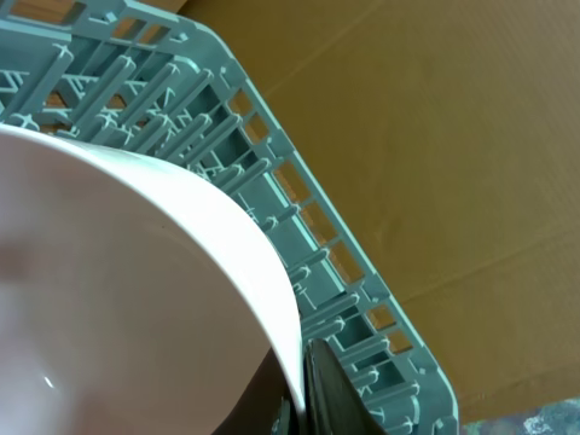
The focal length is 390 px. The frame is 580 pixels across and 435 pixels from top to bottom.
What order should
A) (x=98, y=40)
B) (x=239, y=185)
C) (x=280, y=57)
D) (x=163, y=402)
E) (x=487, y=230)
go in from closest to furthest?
(x=163, y=402) < (x=98, y=40) < (x=239, y=185) < (x=487, y=230) < (x=280, y=57)

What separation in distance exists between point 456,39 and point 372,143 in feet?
0.52

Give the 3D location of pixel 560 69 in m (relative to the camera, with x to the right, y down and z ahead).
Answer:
(0.308, -0.169, 0.434)

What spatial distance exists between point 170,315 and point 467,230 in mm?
471

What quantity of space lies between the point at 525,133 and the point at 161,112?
419mm

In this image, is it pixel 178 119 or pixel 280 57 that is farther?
pixel 280 57

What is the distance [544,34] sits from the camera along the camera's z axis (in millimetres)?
433

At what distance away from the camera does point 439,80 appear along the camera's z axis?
0.48 meters

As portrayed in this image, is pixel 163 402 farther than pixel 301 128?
No

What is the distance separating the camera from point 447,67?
0.48m

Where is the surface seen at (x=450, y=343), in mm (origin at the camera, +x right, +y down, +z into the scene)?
(230, 181, 555)

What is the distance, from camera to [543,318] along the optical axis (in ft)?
1.64

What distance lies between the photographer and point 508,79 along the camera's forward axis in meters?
0.46

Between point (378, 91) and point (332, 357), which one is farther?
point (378, 91)

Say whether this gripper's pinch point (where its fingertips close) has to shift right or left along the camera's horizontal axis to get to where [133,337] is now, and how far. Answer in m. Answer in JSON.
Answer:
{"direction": "left", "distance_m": 0.055}

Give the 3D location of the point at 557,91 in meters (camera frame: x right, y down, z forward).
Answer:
(0.309, -0.146, 0.440)

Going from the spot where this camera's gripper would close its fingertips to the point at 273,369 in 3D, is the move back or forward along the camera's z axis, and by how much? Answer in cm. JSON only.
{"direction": "back", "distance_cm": 1.9}

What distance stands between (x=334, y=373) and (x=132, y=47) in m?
0.36

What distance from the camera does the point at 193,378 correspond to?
5.08 inches

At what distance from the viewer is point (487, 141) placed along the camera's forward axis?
47.9 centimetres

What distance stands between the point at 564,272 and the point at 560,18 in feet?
0.98

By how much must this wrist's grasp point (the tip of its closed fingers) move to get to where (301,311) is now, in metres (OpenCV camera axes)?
(0.011, 0.071, 0.347)

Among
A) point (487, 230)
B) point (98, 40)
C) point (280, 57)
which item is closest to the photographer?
point (98, 40)

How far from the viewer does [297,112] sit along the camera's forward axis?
1.850 ft

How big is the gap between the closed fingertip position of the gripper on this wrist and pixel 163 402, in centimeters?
6.7

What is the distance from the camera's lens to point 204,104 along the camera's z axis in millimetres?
433
